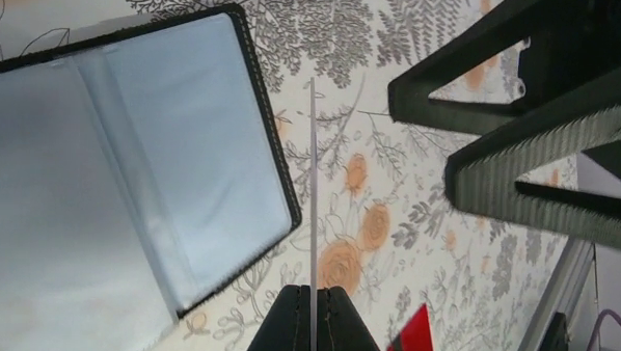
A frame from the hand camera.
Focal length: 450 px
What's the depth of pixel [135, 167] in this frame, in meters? 0.147 m
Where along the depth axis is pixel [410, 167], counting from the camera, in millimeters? 296 mm
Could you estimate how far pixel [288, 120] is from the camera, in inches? 8.3 in
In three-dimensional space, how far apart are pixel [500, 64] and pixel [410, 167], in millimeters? 176 mm
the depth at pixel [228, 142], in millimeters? 176 mm
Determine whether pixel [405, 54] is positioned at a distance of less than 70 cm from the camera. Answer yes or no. yes
